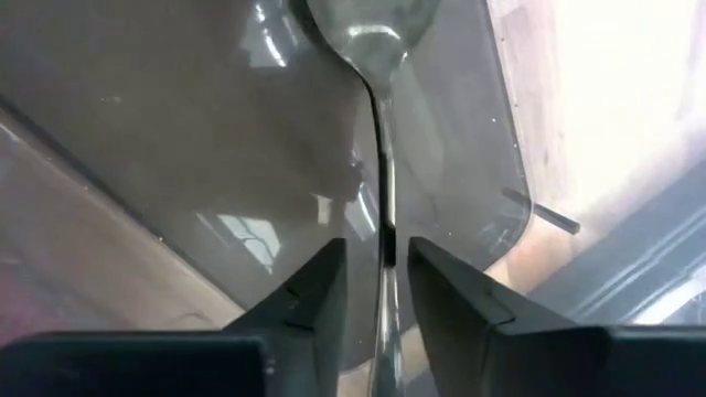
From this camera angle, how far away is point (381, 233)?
0.125 meters

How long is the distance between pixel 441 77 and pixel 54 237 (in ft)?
0.406

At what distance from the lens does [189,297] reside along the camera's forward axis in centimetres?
12.0

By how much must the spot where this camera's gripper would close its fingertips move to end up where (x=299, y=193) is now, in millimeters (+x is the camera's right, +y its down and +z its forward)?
(-27, -19, 11)

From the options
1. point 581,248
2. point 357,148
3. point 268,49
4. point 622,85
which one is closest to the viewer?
point 268,49

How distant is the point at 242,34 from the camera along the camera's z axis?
9.3 centimetres

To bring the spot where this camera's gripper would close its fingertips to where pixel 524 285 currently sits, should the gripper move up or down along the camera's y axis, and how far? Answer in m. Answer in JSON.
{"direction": "down", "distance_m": 0.031}

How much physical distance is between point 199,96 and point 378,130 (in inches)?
2.19

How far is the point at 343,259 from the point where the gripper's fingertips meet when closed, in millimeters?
21

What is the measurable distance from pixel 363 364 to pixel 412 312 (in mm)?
34

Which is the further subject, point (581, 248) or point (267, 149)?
point (581, 248)

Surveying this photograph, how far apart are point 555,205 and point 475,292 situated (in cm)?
13.6

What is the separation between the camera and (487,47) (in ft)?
0.405

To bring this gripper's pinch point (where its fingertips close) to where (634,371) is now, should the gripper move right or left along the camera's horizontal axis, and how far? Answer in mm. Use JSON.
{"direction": "right", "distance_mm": 18}

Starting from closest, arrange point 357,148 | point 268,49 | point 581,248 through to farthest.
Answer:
point 268,49, point 357,148, point 581,248

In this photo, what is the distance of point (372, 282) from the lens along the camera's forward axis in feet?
0.479

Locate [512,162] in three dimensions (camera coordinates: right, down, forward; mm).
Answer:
(69, -14, 154)

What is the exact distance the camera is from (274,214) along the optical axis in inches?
4.70

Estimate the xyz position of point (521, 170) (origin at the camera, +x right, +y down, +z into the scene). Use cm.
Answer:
(7.5, -1.1, 15.8)

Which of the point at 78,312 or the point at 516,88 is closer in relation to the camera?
the point at 78,312

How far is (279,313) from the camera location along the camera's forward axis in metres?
0.063

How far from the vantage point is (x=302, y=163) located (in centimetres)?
11.6

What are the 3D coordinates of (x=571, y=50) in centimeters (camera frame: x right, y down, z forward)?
(8.7, -5.7, 14.0)

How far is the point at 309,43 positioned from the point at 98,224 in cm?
7.7

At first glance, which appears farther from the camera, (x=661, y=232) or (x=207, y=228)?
(x=661, y=232)

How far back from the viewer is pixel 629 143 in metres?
0.183
